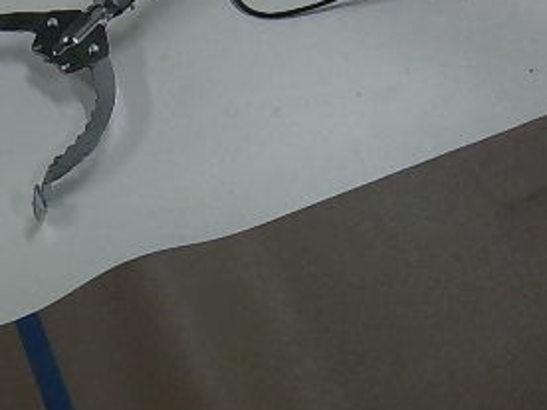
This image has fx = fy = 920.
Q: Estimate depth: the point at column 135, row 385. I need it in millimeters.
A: 350 millimeters
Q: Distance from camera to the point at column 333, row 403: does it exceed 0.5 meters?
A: Nope
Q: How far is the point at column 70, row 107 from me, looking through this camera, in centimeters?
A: 56.2 centimeters
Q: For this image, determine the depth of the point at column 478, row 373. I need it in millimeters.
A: 361 millimeters
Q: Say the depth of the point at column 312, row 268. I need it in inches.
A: 15.1 inches
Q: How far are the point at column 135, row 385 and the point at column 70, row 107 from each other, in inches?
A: 10.2 inches
